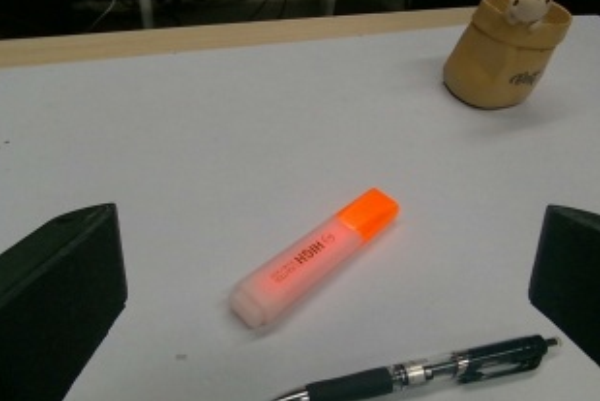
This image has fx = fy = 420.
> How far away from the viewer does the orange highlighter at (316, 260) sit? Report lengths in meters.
The camera is 0.22 meters from the orange highlighter at (316, 260).
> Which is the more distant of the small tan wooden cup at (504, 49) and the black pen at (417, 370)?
The small tan wooden cup is more distant.
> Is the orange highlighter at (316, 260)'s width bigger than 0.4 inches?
yes
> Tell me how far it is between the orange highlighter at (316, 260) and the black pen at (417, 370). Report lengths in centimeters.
They're about 7 centimeters apart.
